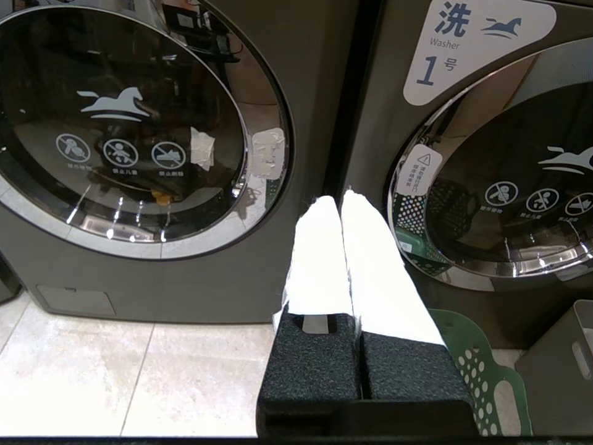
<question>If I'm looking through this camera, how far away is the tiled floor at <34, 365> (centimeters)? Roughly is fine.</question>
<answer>Maybe 96 cm.</answer>
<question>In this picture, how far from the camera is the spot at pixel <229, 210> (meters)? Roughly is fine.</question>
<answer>0.74 m from the camera.</answer>
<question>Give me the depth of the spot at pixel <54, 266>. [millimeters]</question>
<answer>Somewhere near 877 mm.</answer>
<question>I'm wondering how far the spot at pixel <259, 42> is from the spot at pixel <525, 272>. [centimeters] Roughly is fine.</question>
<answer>They're about 66 cm apart.</answer>
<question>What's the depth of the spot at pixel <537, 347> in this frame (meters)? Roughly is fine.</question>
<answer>The spot at pixel <537, 347> sits about 0.95 m away.</answer>
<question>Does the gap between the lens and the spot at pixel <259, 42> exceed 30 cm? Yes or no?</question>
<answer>yes</answer>
